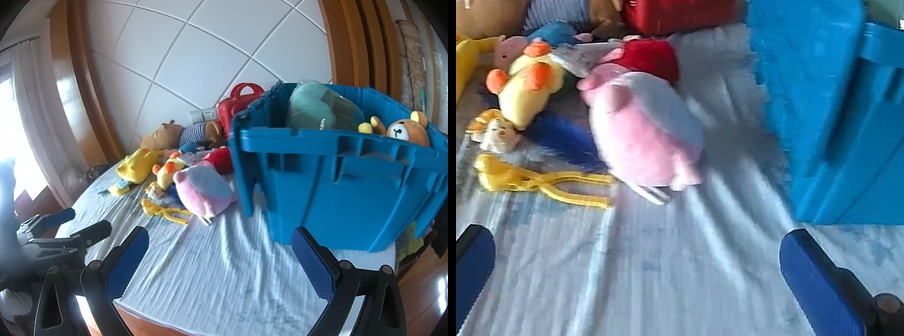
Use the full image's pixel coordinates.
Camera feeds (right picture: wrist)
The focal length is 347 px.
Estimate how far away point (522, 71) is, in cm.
53.5
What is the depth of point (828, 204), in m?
0.377
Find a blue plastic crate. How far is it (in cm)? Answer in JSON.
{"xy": [889, 138], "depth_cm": 28.7}
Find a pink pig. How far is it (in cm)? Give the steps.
Position in the image: (641, 132)
Edges: (629, 72), (664, 186)
Span in the image = √((664 - 629)² + (186 - 72)²) = 119 px
Actual span ≈ 14.4 cm
Depth = focal length × actual span / span in the image = 347 × 14.4 / 119 = 42.0 cm
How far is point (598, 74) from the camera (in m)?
0.565
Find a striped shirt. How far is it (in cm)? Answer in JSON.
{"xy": [562, 5], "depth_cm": 73.3}
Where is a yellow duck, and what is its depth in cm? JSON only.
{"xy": [526, 87], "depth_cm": 51.7}
